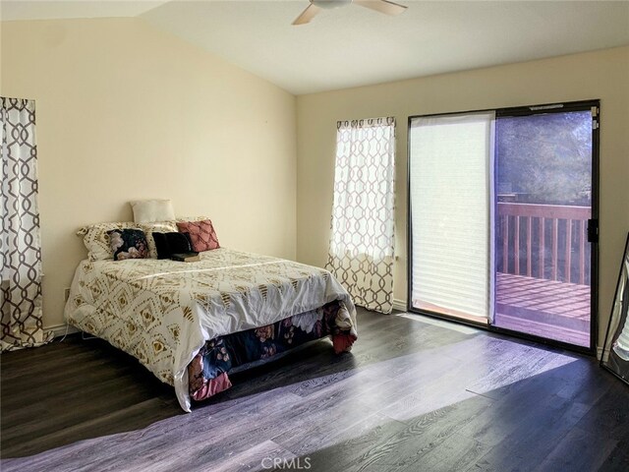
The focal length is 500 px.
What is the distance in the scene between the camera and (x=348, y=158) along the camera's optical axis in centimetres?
548

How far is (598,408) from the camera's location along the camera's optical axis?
9.75 ft

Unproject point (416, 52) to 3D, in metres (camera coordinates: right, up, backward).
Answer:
(0.87, 1.57, -4.30)

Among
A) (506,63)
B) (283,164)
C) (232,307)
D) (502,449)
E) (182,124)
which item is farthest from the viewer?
(283,164)

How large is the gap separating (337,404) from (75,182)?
2.98 meters

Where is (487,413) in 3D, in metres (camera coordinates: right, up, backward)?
(1.01, -1.04, -2.94)

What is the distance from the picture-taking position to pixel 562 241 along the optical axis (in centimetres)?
401

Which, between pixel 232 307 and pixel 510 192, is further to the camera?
pixel 510 192

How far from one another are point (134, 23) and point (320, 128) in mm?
2248

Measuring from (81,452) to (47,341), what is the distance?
6.44 ft

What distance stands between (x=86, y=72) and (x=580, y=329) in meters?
4.66

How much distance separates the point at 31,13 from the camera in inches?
151

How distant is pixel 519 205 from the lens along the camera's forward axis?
4246 mm

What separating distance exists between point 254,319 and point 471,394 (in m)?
1.49

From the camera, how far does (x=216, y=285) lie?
341 centimetres

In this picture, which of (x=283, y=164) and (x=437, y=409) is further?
(x=283, y=164)

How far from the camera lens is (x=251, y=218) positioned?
19.0 feet

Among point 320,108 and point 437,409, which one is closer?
point 437,409

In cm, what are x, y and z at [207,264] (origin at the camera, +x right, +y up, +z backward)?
(-89, -23, -420)

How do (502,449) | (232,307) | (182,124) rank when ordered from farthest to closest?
(182,124)
(232,307)
(502,449)

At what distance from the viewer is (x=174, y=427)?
280 centimetres

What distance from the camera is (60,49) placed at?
4211 millimetres

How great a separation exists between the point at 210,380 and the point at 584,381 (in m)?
2.47
